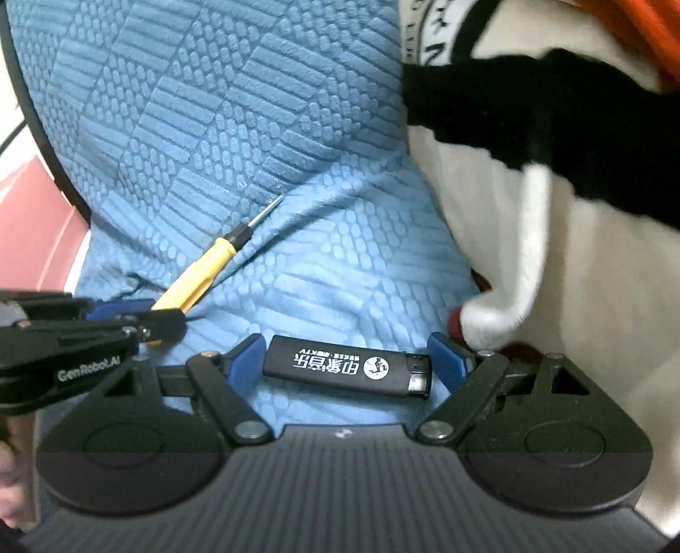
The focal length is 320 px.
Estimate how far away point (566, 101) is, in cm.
9.0
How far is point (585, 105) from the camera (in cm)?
8.3
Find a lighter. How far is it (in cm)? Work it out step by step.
Pixel: (347, 366)
Edge pixels: (345, 389), (350, 346)
Size in pixels = sqrt((350 - 345)^2 + (389 - 346)^2) = 43 px
Actual size: about 1.9 cm
Distance from the camera = focal length * actual size / size in pixels = 320 * 1.9 / 43 = 14.1 cm
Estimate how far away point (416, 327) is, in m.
0.18
